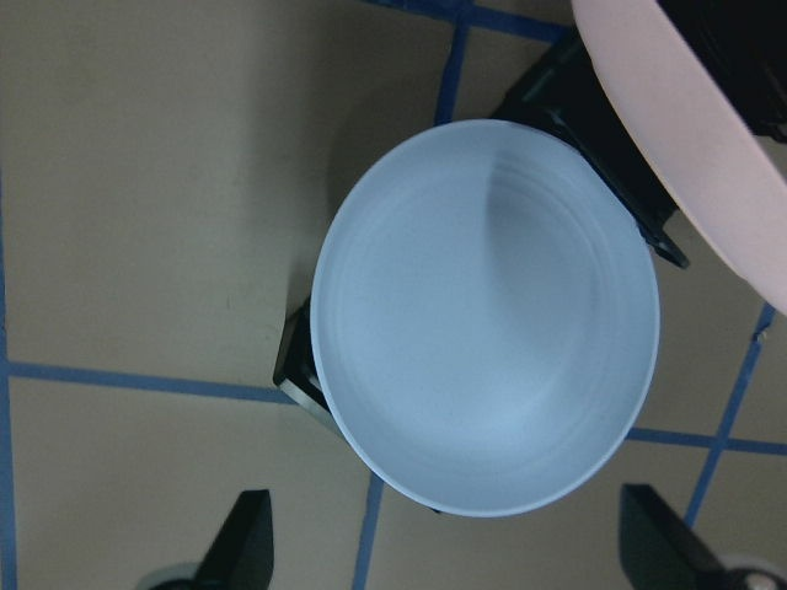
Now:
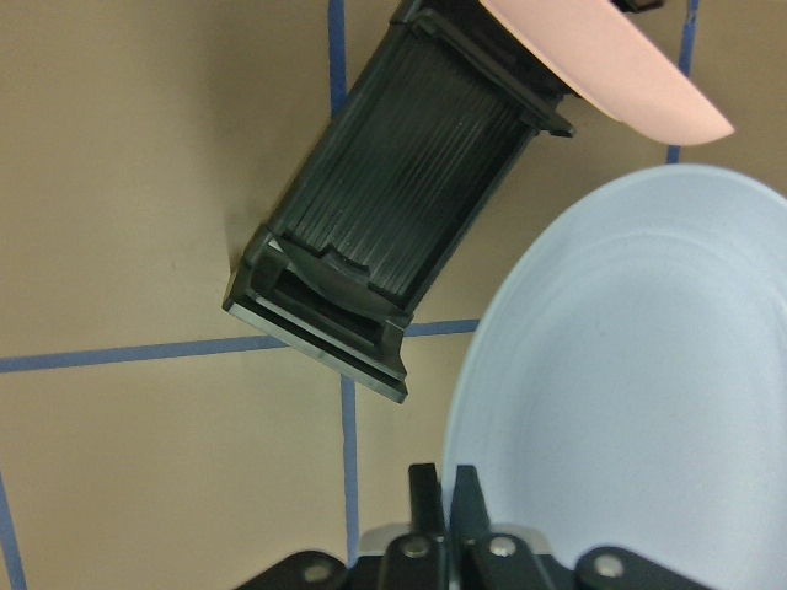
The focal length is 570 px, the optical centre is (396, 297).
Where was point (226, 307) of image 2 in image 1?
[277, 381]
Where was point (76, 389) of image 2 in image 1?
[104, 408]
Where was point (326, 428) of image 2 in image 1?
[348, 495]
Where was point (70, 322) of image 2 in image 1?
[112, 342]
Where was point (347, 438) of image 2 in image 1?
[368, 509]
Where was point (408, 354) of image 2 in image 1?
hidden
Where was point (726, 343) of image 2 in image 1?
out of view
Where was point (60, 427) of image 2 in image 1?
[80, 442]
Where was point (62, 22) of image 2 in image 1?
[165, 38]
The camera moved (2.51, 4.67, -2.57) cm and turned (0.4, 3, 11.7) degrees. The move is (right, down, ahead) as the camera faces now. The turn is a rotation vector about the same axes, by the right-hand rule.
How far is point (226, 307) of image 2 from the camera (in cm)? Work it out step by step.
In image 1: (277, 381)
Lens distortion: small
Corrected for the turn = (277, 381) rotated by (-0.4, -3, -11.7) degrees = (266, 412)
Disparity in y = 412 − 307 = 105 px
Pixels from centre = 412 − 297 = 115 px
Depth = (focal length × move down − pixels from centre × move ahead) ÷ disparity = (570 × 4.67 − 115 × (-2.57)) ÷ 105 = (2661.9 − (-295.55)) ÷ 105 = 2957.45 ÷ 105 = 28.2 cm
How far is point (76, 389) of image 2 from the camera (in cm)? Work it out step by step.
In image 1: (104, 408)
Lens distortion: small
Corrected for the turn = (104, 408) rotated by (-0.4, -3, -11.7) degrees = (95, 477)
Disparity in y = 477 − 389 = 88 px
Pixels from centre = 477 − 297 = 180 px
Depth = (focal length × move down − pixels from centre × move ahead) ÷ disparity = (570 × 4.67 − 180 × (-2.57)) ÷ 88 = (2661.9 − (-462.6)) ÷ 88 = 3124.5 ÷ 88 = 35.5 cm
